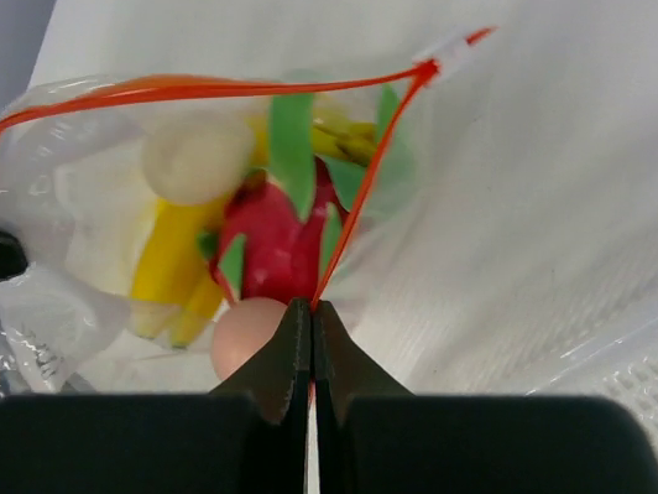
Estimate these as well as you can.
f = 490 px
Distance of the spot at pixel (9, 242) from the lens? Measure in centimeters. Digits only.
14.8

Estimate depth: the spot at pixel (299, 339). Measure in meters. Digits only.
0.107

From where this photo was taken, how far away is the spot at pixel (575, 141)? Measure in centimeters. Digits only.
32.3

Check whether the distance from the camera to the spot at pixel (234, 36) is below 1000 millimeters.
Yes.

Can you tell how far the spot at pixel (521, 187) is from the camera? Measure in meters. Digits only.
0.336

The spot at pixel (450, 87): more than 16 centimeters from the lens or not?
Yes.

